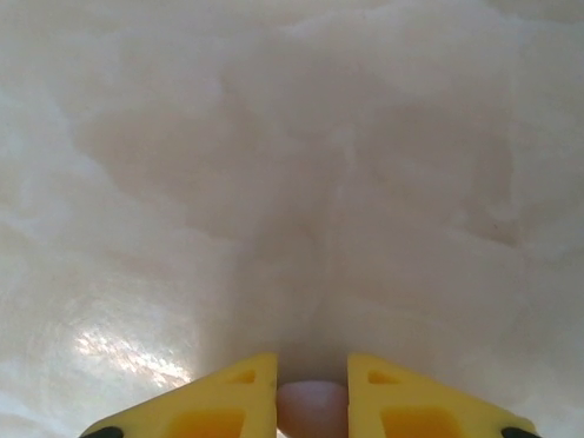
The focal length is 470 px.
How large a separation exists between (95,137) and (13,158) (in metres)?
0.02

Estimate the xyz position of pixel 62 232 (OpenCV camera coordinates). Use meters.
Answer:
(-0.045, 0.003, 0.092)

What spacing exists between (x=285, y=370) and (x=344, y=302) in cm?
1.9

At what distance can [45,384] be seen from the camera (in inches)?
3.87

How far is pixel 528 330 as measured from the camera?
9.3 cm

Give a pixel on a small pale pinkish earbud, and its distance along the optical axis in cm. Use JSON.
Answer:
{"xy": [312, 407], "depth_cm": 8.8}

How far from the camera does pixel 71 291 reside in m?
0.09

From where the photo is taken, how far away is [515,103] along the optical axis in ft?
0.28

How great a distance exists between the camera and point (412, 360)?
0.10m

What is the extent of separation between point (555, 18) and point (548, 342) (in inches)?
2.51

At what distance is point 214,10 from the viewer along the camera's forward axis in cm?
8.3

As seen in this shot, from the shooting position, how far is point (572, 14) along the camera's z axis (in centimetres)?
8.1

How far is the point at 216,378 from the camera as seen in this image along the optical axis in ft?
0.27

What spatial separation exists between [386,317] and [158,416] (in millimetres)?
46

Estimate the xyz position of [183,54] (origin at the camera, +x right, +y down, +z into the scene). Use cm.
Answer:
(-2.0, -3.0, 8.5)
